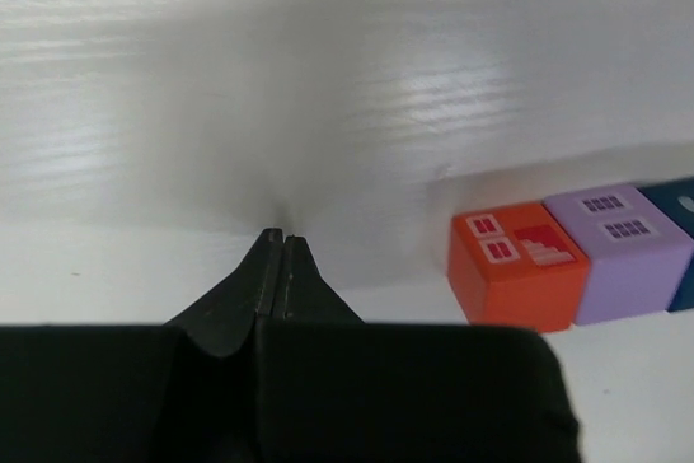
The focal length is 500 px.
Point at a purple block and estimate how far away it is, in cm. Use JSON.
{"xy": [638, 252], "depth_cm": 13.8}
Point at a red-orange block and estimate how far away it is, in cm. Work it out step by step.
Location: (516, 271)
Edge pixels: (449, 260), (587, 270)
Size in the image = √((587 − 449)² + (270 − 260)²) = 138 px
Physical size ≈ 4.1 cm
Depth = focal length × physical size ÷ size in the image = 500 × 4.1 ÷ 138 = 14.9 cm
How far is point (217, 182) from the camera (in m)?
0.14
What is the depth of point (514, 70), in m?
0.13
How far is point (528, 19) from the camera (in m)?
0.13
